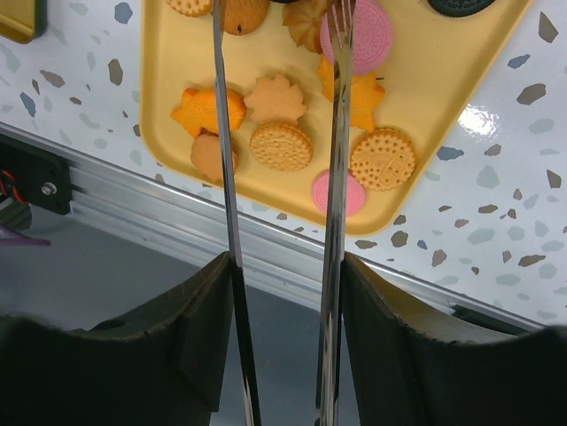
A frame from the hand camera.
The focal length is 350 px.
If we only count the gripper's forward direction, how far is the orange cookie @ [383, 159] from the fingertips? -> 11.4 cm
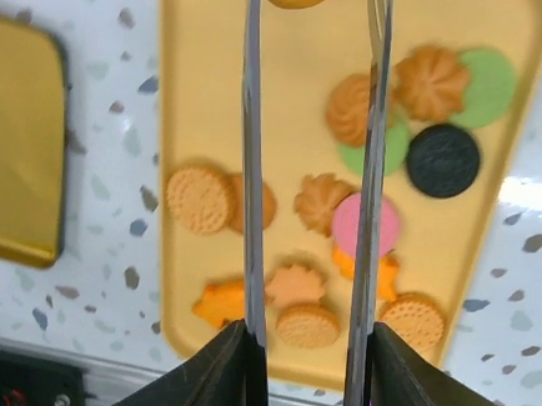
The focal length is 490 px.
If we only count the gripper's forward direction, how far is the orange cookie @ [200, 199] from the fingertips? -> 16.6 cm
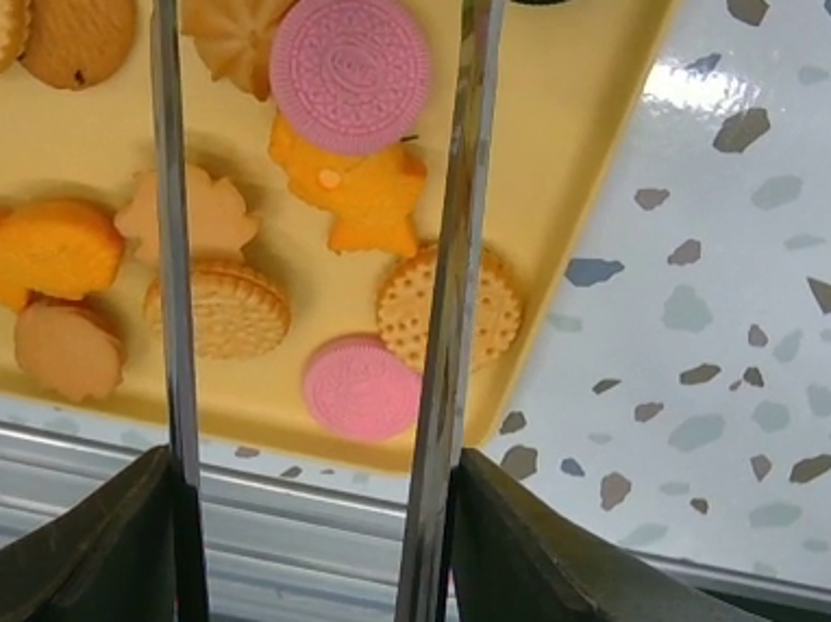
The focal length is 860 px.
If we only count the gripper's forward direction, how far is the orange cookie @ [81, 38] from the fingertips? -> 14.2 cm
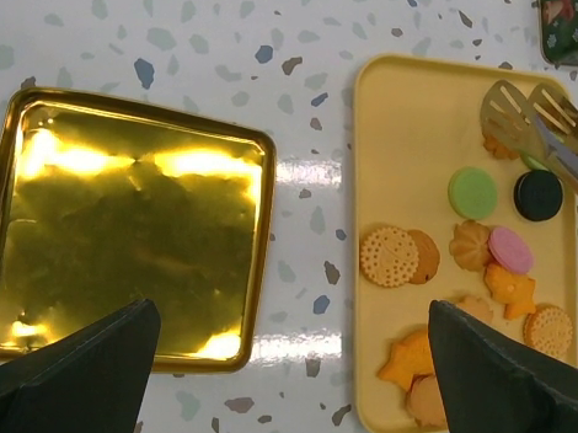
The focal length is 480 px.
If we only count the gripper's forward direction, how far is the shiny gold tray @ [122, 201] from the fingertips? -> 15.2 cm
